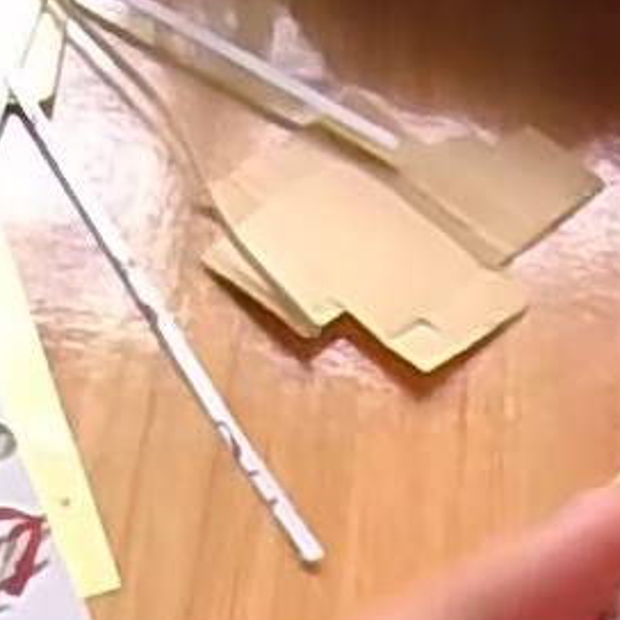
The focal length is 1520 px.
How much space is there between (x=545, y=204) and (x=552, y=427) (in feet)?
0.169

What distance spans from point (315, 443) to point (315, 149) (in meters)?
0.070

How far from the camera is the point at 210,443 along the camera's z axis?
26.6 centimetres

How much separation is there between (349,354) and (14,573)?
0.241ft

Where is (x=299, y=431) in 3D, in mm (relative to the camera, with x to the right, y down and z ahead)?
(-2, 21, 268)

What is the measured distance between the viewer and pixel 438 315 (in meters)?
0.282

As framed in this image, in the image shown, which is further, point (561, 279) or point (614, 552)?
point (561, 279)

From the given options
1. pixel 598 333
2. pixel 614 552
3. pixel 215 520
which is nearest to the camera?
pixel 614 552

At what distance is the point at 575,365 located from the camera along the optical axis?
0.280 m

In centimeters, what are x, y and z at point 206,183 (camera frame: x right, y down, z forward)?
(-2.0, -2.5, 30.1)

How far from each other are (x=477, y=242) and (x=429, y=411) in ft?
0.130

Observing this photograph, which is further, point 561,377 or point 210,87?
point 210,87

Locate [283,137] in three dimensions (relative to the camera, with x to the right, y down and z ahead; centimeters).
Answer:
(-0.5, -3.4, 31.1)

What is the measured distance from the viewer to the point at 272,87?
32.0cm

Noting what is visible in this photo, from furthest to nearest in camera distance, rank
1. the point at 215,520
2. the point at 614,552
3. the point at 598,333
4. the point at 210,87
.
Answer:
the point at 210,87 > the point at 598,333 > the point at 215,520 > the point at 614,552

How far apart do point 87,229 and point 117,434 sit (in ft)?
0.154

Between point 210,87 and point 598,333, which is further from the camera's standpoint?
point 210,87

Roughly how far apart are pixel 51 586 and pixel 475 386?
3.34 inches

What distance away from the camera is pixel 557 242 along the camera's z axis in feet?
0.976

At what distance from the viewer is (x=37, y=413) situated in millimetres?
265

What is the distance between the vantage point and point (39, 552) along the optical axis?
248 millimetres

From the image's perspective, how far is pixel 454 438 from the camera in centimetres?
27.0

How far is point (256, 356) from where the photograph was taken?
10.90 inches
